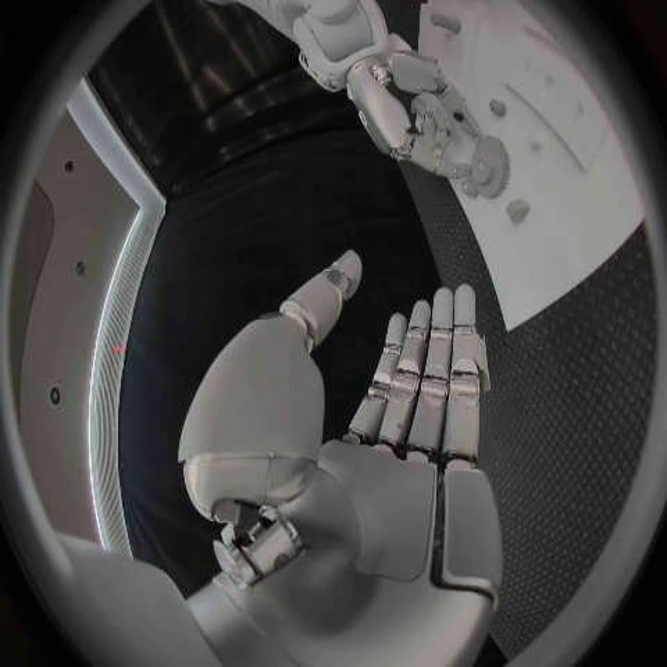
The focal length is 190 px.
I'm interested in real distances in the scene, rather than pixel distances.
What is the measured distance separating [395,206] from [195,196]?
5.047ft

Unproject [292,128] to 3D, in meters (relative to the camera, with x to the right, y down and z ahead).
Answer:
(-0.361, -1.322, 1.175)

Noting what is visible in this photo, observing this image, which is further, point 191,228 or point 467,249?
point 191,228

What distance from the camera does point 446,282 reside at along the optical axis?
32.2cm

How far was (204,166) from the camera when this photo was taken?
122.0 centimetres

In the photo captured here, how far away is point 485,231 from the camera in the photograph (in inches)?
7.47

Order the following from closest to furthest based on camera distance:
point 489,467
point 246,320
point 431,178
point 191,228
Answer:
point 489,467 < point 431,178 < point 246,320 < point 191,228

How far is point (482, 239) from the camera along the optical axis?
198 millimetres

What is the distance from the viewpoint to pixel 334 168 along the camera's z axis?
1.003 meters

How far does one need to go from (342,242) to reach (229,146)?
1471 millimetres

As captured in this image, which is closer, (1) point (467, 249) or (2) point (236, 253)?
(1) point (467, 249)

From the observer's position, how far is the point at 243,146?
1.199 meters

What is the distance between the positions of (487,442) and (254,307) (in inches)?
32.12

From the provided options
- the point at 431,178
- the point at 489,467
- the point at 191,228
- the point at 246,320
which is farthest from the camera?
the point at 191,228

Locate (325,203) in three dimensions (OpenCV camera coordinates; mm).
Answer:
(-59, -538, 904)

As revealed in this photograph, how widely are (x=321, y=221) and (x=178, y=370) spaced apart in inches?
34.90

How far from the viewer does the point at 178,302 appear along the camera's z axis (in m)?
0.811

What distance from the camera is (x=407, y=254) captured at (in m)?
0.749

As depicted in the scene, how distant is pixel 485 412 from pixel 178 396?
1019mm

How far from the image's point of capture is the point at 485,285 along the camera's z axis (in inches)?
8.43

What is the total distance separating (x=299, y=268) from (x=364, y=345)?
40.6 cm

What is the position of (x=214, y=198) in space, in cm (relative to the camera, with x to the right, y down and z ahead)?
(-89.5, -78.8, 108.6)

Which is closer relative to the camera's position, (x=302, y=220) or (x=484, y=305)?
(x=484, y=305)
